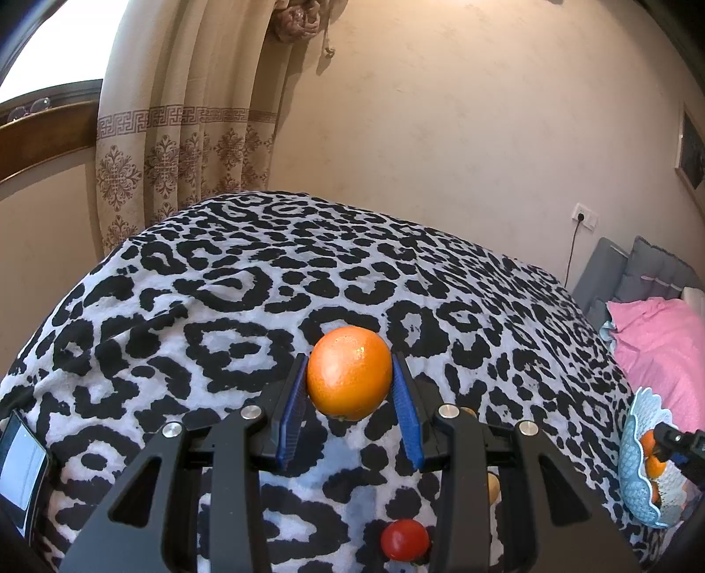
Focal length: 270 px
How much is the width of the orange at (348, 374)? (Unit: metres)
about 0.034 m
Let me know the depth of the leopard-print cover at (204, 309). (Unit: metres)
about 0.209 m
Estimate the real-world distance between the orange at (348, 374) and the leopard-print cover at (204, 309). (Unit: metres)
about 0.166 m
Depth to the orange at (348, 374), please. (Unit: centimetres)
about 9.9 cm
